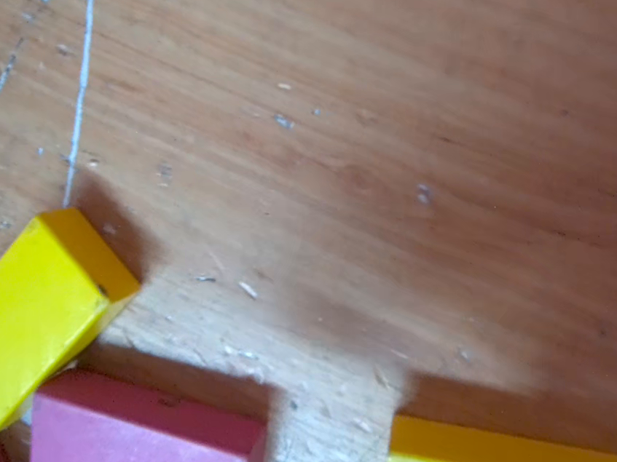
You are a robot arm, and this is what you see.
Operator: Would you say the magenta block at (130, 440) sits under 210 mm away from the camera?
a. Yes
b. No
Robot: a
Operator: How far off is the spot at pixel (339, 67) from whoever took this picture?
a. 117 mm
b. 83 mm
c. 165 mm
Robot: a
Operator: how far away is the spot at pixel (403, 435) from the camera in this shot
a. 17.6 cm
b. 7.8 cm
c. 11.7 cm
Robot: c
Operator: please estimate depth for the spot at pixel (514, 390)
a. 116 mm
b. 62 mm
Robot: a
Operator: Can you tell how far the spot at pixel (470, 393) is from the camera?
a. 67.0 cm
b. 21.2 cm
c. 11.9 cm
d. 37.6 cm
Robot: c
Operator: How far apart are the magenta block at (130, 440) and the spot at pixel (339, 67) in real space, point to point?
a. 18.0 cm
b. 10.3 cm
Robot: b
